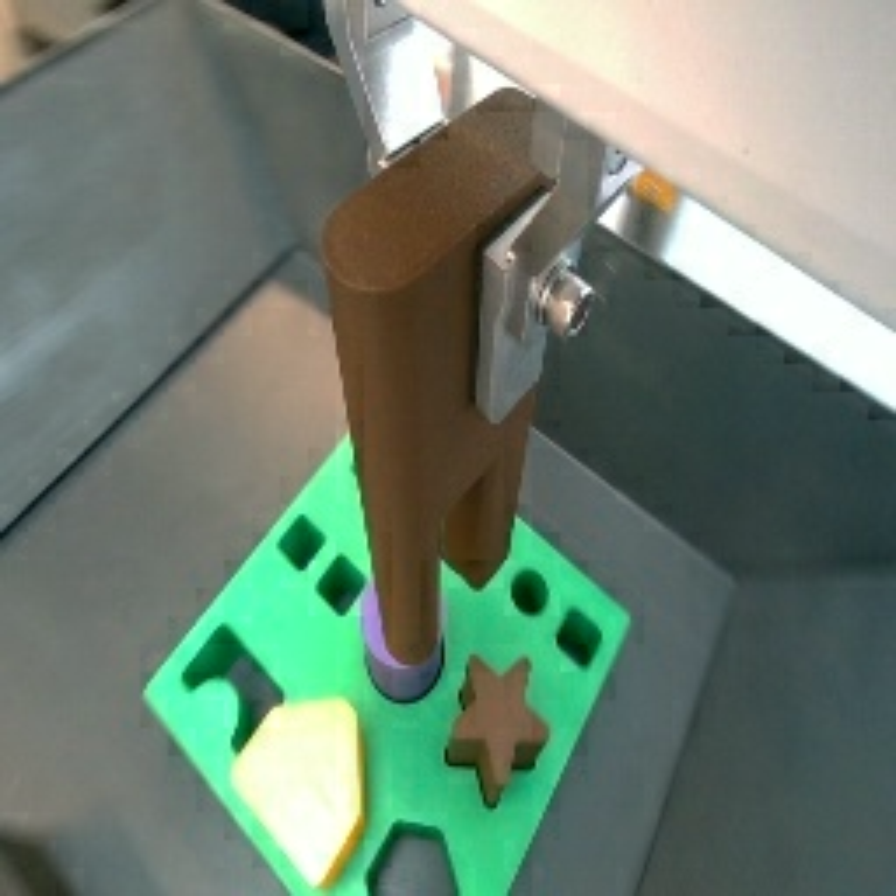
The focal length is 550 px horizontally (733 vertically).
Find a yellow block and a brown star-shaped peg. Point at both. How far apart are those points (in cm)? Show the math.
Yellow block: pixel (299, 771), depth ≈ 28.0 cm
Brown star-shaped peg: pixel (495, 733), depth ≈ 29.1 cm
Gap across the image ≈ 10.3 cm
Depth gap = 29.1 - 28.0 = 1.1 cm
Total distance = sqrt(gap across the image^2 + depth gap^2) = sqrt(10.3^2 + 1.1^2) = 10.4 cm
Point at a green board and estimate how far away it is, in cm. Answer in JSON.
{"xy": [292, 607], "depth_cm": 37.0}
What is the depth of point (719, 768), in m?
0.358
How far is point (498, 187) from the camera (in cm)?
11.6
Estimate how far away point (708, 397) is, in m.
0.398
